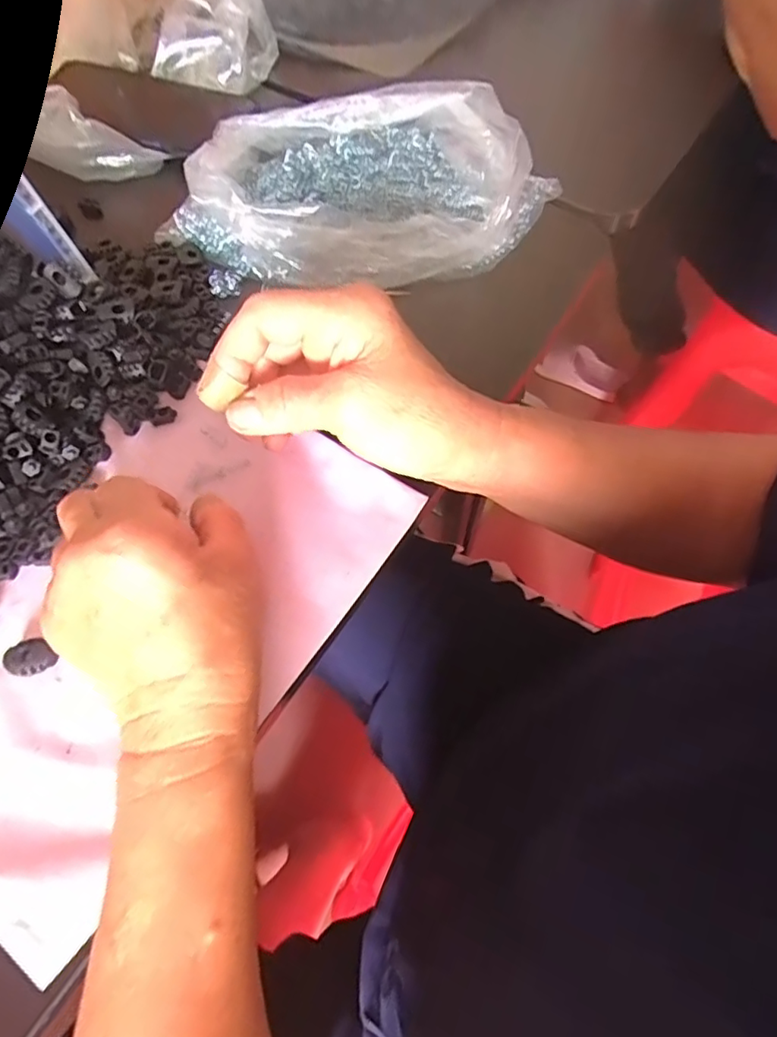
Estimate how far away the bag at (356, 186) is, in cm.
37.9
